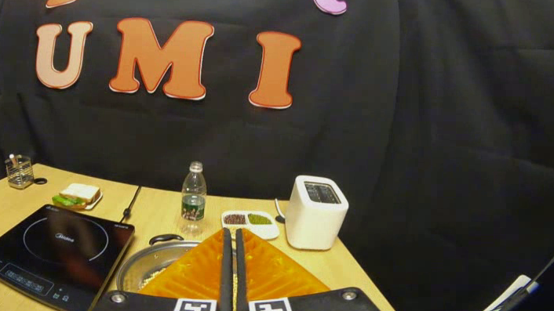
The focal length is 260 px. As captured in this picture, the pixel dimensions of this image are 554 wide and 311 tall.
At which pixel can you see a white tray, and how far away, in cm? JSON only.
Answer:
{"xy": [249, 222], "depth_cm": 66.9}

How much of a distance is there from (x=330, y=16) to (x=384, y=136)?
1.891 feet

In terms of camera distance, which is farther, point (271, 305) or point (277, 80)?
point (277, 80)

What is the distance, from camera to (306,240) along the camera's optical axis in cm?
57.3

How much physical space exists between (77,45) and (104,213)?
69.0 centimetres

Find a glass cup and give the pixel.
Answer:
[20, 172]

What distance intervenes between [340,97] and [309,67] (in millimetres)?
167

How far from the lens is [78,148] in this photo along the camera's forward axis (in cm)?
72.4

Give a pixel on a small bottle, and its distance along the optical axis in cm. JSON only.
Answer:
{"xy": [194, 200], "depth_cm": 54.7}

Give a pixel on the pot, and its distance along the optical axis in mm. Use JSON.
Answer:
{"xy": [144, 267], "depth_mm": 367}

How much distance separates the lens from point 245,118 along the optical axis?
837 millimetres

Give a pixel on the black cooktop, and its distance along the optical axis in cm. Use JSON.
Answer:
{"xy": [57, 255], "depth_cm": 29.6}

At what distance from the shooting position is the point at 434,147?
2.453 feet

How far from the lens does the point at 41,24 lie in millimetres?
522

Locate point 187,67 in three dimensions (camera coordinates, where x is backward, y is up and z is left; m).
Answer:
(-0.735, 0.325, 0.290)

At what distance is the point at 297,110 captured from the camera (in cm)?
86.7

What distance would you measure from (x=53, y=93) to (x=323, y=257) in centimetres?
109.2

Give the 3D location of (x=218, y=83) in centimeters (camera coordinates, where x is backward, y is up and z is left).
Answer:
(-77.9, 27.0, 19.0)

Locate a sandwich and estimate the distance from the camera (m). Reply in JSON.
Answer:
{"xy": [77, 196], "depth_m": 0.520}

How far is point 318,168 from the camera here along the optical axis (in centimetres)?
94.9

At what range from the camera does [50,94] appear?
632 millimetres

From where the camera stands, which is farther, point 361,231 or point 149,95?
point 361,231
